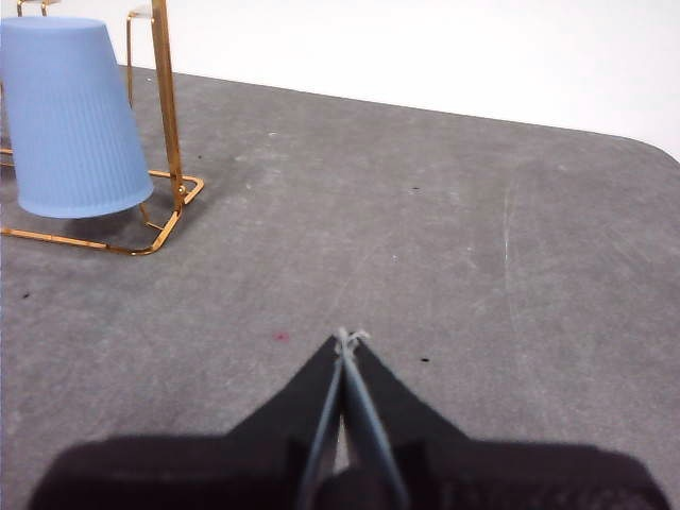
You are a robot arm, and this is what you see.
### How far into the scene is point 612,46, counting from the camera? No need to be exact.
It's roughly 26 in from the lens.

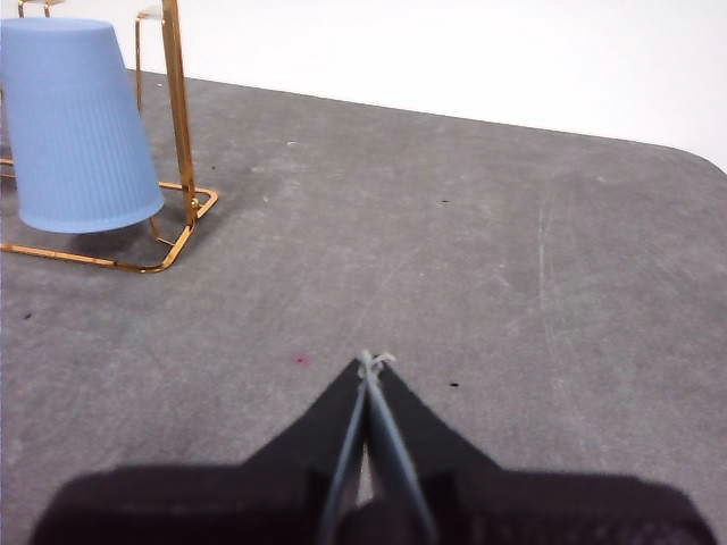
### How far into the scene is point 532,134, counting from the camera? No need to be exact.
It's roughly 27 in from the lens.

